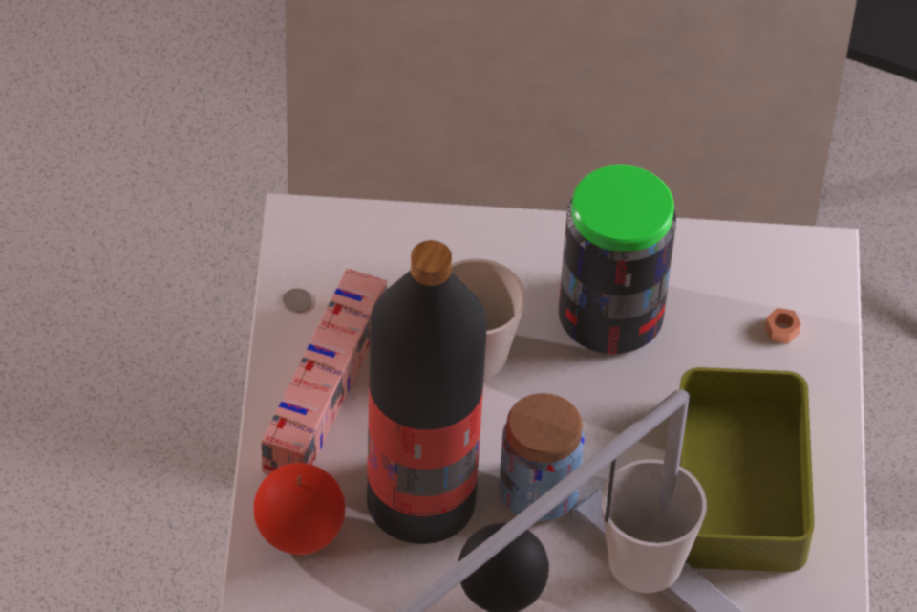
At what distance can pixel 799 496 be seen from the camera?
2.717 meters

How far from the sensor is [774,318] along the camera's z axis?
2.817m

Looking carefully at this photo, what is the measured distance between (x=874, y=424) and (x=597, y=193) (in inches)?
49.47

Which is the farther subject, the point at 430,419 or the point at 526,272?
the point at 526,272

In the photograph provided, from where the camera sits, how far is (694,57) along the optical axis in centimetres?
319.1

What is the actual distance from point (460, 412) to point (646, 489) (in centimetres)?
15.8

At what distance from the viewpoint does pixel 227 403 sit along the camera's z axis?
3.883 m

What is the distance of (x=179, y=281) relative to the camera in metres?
3.990

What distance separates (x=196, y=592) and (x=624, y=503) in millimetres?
1217

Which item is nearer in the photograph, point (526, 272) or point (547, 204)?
point (526, 272)

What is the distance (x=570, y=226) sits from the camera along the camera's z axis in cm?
271.7

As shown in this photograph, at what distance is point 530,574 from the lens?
2.424 metres

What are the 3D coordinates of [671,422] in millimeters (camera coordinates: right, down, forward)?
(159, 87, 2514)

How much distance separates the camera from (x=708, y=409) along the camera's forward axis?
276.8 centimetres

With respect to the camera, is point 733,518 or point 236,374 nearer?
point 733,518

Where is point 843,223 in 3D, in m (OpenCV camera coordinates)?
(0.467, -0.100, 4.078)

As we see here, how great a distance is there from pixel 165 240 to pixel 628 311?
136.9cm
